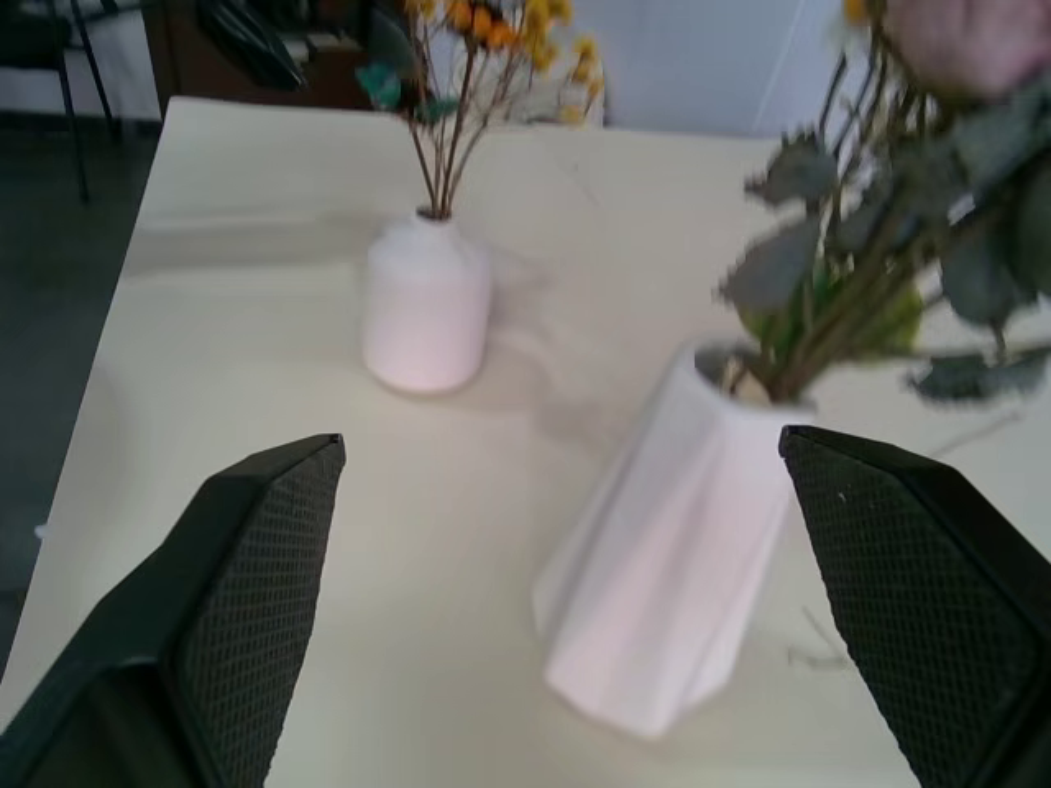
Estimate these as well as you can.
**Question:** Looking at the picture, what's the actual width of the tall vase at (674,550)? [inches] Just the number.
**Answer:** 2.2

